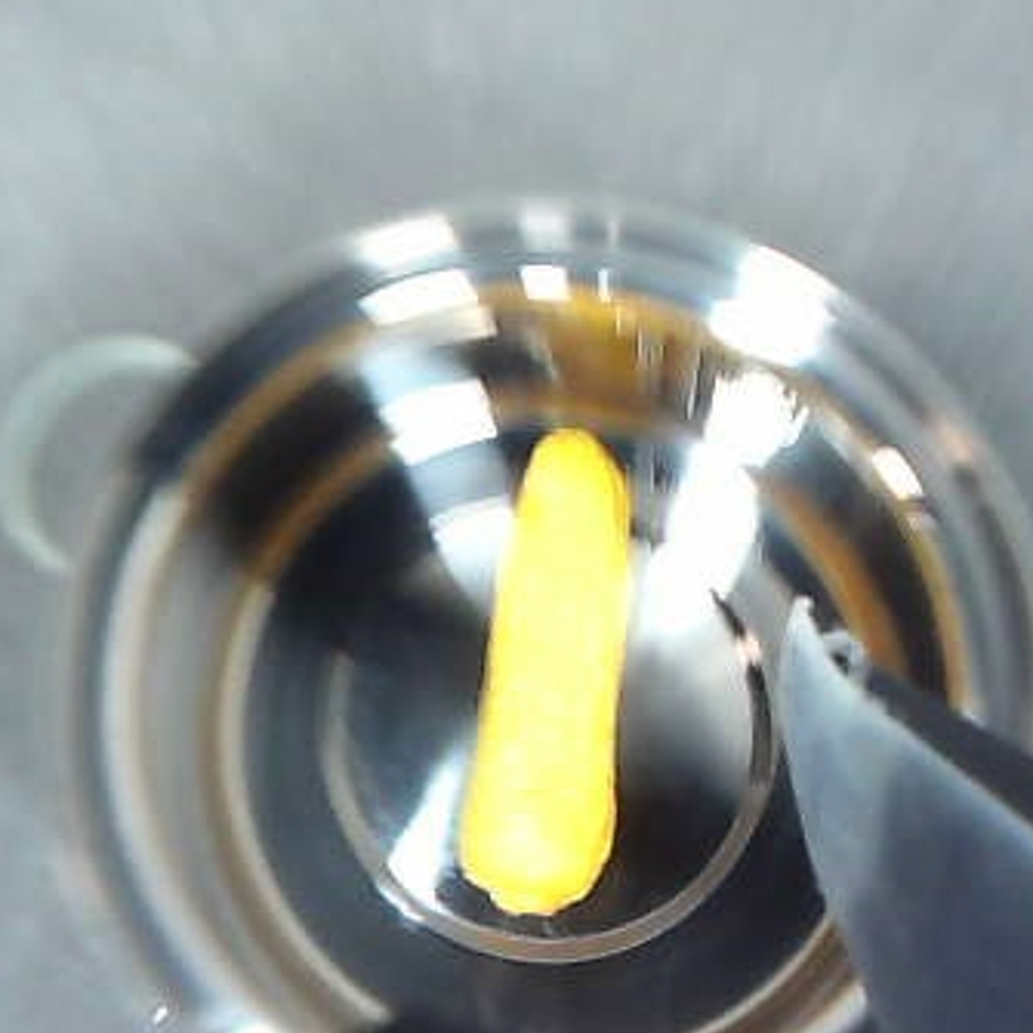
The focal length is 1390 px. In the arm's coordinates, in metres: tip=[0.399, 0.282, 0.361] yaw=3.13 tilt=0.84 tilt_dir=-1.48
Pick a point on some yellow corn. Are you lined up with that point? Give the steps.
Yellow corn: at (541, 778)
Spot straight below the gripper: (521, 971)
Error right in the picture ≈ 0.009 m
Error up in the picture ≈ 0.043 m
Picture right, in the arm's axes = (cos(yaw), sin(yaw)) = (cos(3.13), sin(3.13)) = (-1.000, 0.012)
Picture up, in the arm's axes = (-sin(yaw), cos(yaw)) = (-0.012, -1.000)
Move = error right × picture right + error up × picture up = 0.009 × (-1.000, 0.012) + 0.043 × (-0.012, -1.000) = (-0.010, -0.043) m
Target = tip + move = (0.399, 0.282) + (-0.010, -0.043) = (0.389, 0.239) m
Distance to move = √((-0.010)² + (-0.043)²) = 0.044 m
Lined up (within 0.02 m)? 0.044 ≥ 0.02, so no
